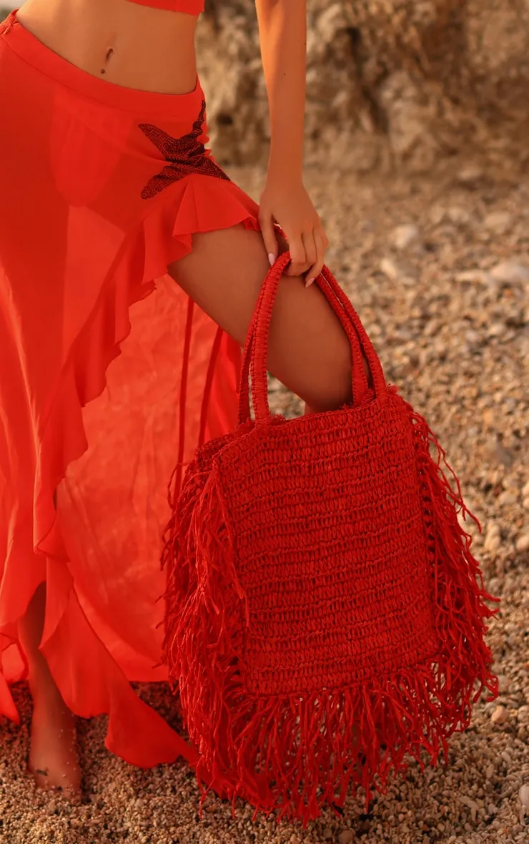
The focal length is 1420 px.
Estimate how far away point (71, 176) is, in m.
1.778
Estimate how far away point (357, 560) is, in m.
1.788
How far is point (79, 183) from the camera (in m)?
1.778
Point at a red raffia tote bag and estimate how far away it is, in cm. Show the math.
Location: (322, 590)
Opposite edges: (314, 818), (327, 270)
Size in the image = sqrt((327 - 314)^2 + (818 - 270)^2) = 548 px
True size ≈ 69.0 cm
Depth = focal length * true size / size in the image = 1420 * 69.0 / 548 = 178.8 cm
